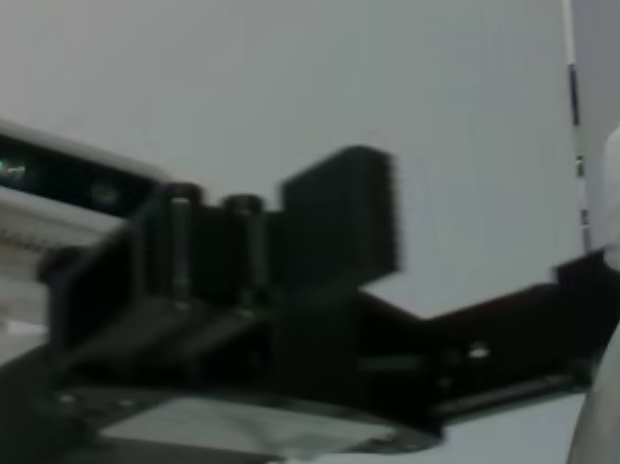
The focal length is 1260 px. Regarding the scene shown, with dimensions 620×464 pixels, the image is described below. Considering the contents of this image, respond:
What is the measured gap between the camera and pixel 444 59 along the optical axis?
2.731 ft

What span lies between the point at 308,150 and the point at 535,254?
176 mm

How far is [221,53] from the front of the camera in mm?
795

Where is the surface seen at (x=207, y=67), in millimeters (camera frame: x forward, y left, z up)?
(793, 63, 102)

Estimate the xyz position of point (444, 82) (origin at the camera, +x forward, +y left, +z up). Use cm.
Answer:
(83.3, -8.9, 10.0)

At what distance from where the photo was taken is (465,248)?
0.843 meters

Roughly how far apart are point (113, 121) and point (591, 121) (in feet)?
1.001

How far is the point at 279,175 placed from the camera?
2.651 ft

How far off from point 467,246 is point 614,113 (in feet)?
0.444

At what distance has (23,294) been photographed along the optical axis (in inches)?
11.58

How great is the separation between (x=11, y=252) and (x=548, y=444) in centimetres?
63.8

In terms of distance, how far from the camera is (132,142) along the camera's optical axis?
2.569 feet

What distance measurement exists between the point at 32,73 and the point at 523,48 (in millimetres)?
319

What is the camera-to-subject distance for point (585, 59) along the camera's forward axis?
81.3cm

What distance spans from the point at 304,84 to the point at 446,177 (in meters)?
0.114

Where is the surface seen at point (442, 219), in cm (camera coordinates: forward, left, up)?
(83.8, -8.8, 0.8)

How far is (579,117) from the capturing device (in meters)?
0.831

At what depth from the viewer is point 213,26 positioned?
0.793 m
